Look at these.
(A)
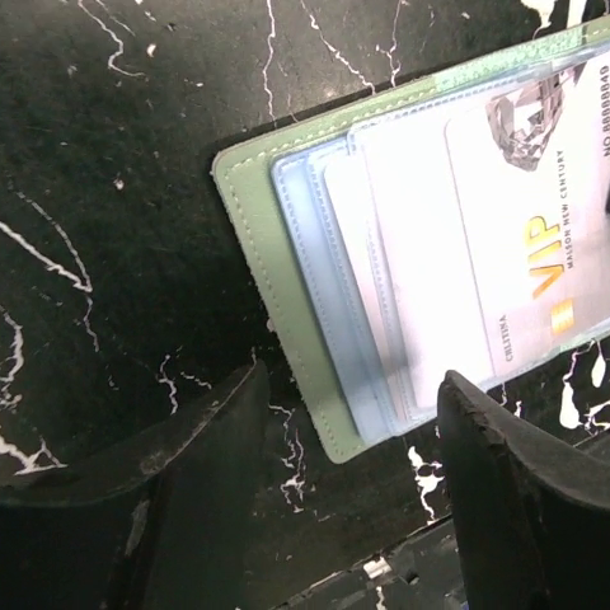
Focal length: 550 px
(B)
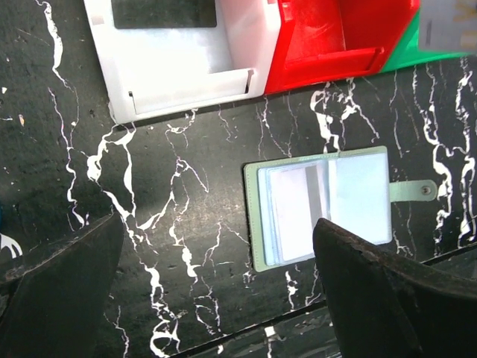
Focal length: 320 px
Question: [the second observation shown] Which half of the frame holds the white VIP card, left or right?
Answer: Right

